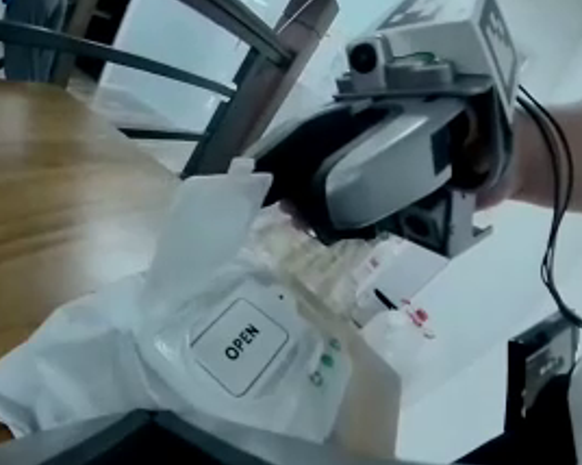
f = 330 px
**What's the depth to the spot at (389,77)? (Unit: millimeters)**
approx. 200 mm

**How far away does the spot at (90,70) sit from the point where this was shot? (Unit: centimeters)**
approx. 335.2 cm

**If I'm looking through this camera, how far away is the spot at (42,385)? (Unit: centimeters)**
approx. 8.8 cm

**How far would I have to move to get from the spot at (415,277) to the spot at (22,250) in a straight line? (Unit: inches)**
approx. 101.7 in

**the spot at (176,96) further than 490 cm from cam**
no

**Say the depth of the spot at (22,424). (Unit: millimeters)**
approx. 80 mm

